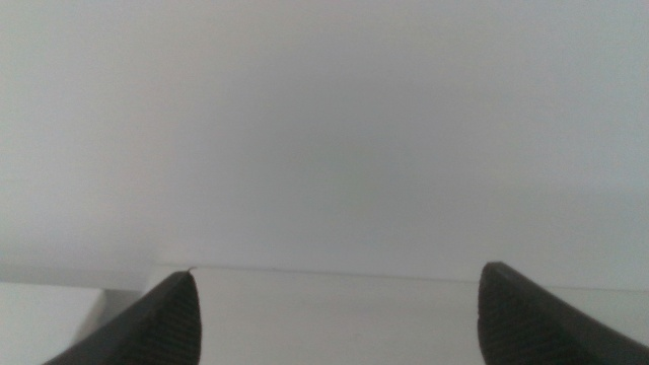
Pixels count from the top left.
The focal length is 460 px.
- Estimate the distance between the camera and the point at [271, 170].
- 24.3in.
- What's the range from the camera to the point at [377, 84]?
- 22.3in.
- I'd like to know the distance between the point at [271, 170] and the point at [225, 120].
- 3.6in.
- Quick one: depth of the point at [458, 303]?
- 26.8in.
